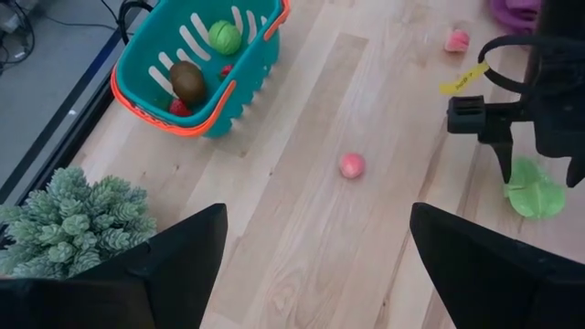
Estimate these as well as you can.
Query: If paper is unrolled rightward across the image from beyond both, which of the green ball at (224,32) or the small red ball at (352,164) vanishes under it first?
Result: The green ball.
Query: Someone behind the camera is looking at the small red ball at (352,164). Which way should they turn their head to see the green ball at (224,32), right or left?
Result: Left.
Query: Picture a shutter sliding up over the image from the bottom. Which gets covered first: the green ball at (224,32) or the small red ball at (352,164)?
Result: The small red ball.
